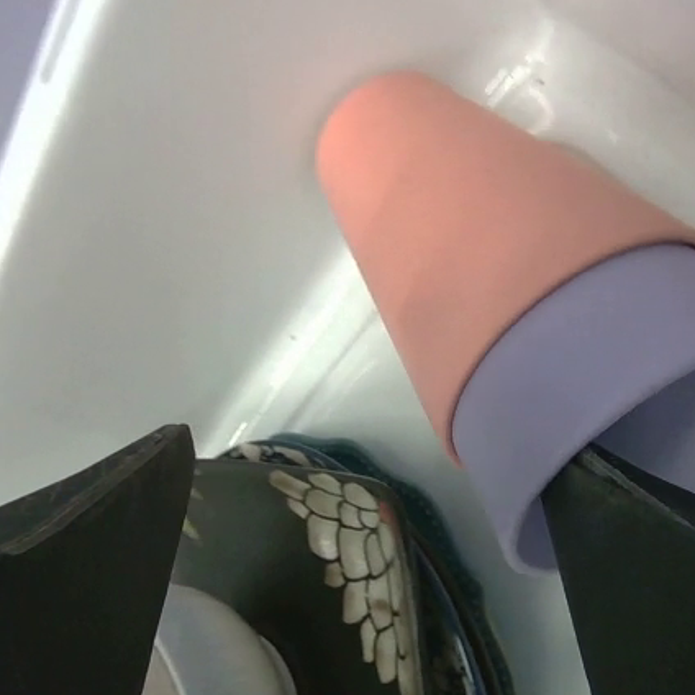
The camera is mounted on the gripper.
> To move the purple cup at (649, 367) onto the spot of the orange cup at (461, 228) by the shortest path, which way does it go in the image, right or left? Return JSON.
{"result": "left"}
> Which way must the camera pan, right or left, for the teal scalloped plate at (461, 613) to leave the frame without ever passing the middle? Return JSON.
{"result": "left"}
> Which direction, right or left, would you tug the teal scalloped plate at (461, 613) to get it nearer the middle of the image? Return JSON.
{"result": "left"}
